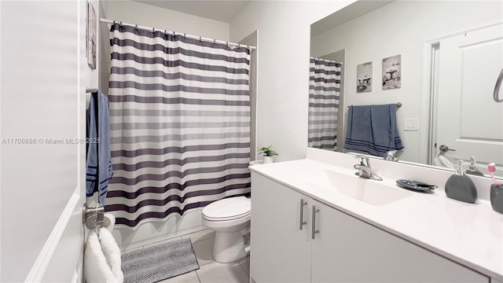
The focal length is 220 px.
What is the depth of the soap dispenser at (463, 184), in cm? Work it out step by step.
Edge pixels: (461, 160), (461, 201)
True size ≈ 16.3 cm
Apparent size = 201 − 160 = 41 px
Distance = focal length × true size / apparent size = 220 × 16.3 / 41 = 87.5 cm
